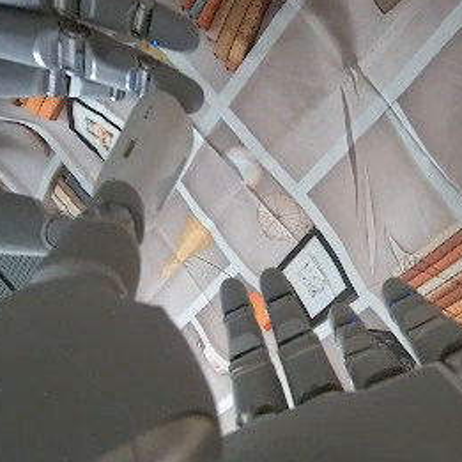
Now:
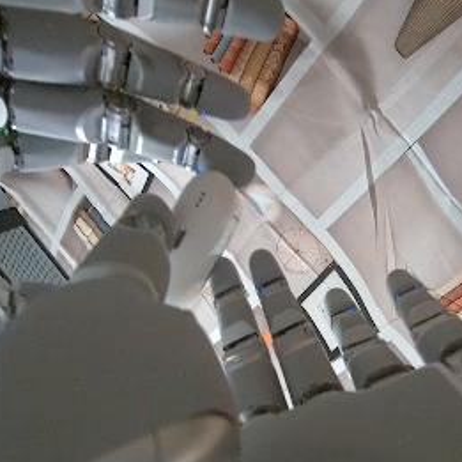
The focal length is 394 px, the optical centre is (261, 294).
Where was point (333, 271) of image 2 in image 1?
[314, 237]
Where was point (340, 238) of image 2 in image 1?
[320, 202]
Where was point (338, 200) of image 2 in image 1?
[319, 163]
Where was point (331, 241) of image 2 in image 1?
[312, 206]
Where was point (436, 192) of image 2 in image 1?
[415, 152]
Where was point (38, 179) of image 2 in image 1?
[13, 146]
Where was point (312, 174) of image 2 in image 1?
[292, 136]
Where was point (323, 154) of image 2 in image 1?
[302, 115]
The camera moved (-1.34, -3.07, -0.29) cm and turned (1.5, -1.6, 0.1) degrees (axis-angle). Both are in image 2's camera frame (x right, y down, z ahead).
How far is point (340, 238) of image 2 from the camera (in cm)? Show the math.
Match in image 1: (320, 202)
Lens distortion: small, but non-square pixels can throw off triangulation
Estimated depth ≈ 55.0 cm
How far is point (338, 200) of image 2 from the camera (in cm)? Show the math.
Match in image 1: (319, 163)
Lens distortion: small, but non-square pixels can throw off triangulation
Estimated depth ≈ 53.1 cm
